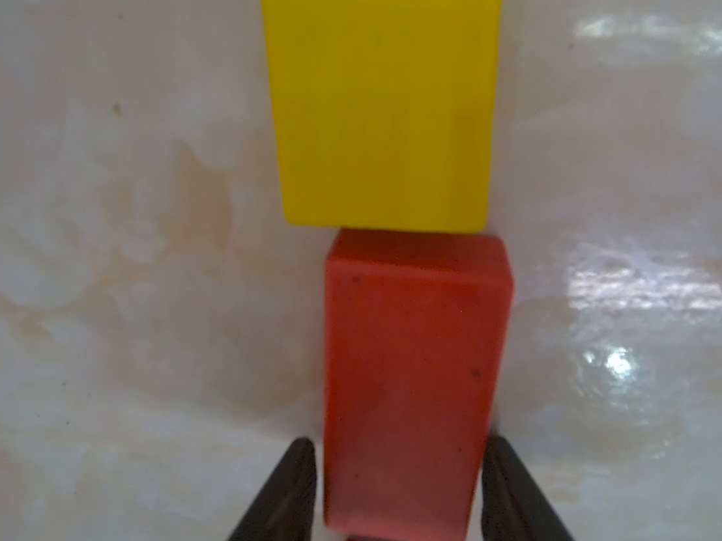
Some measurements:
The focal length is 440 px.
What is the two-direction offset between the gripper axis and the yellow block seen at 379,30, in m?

I'd say 0.003 meters to the left and 0.082 meters up.

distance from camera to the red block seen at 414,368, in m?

Somewhere near 0.074 meters.

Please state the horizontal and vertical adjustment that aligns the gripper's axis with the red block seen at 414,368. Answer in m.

The move is 0.002 meters to the right and 0.033 meters up.

